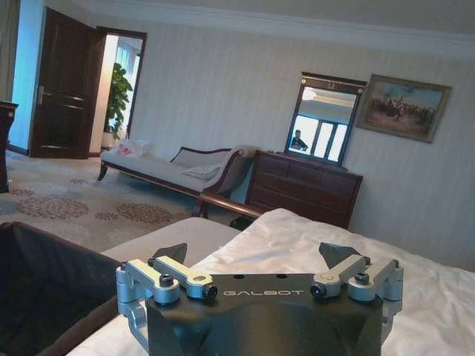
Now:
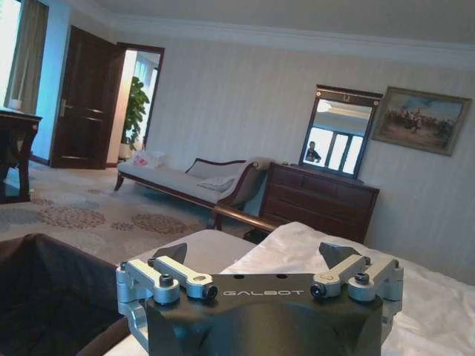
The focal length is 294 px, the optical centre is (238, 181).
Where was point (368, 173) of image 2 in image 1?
[352, 161]
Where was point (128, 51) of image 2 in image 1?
[108, 36]
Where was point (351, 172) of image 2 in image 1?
[336, 160]
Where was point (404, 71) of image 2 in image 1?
[388, 59]
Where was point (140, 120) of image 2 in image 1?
[123, 108]
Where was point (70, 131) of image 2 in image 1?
[49, 119]
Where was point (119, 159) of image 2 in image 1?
[102, 149]
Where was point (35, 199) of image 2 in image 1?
[14, 190]
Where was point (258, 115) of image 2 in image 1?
[244, 103]
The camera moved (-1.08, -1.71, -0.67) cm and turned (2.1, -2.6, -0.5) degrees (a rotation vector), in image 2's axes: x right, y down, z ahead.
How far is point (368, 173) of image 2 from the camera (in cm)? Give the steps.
Match in image 1: (352, 161)
Lens distortion: small
With the camera's turn undone = (352, 161) rotated by (-2.1, 2.6, 0.5) degrees = (368, 173)
Disparity in x = 368 - 368 = 0 px, too small to triangulate
Estimated depth ≈ 449.6 cm
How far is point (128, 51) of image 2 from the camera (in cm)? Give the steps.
Match in image 1: (108, 36)
Lens distortion: small
With the camera's turn undone = (108, 36) rotated by (-2.1, 2.6, 0.5) degrees = (127, 51)
Disparity in x = 127 - 128 = -1 px, too small to triangulate
Estimated depth ≈ 592.1 cm
